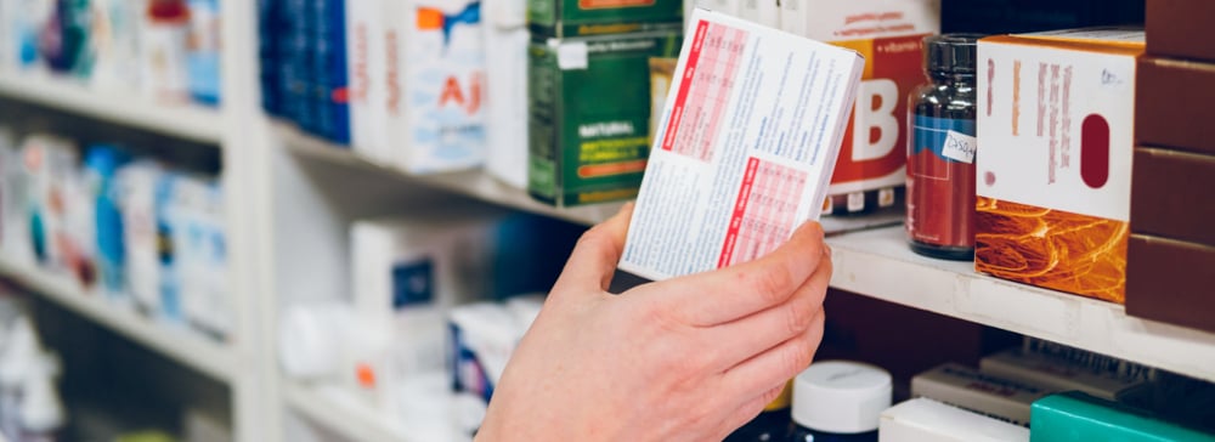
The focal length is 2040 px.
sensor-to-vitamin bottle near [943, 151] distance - 36.4 inches.
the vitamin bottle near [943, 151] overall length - 4.0 inches.
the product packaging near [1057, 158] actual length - 4.4 inches.
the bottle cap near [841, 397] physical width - 1.9 inches.
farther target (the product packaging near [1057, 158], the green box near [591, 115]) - The green box.
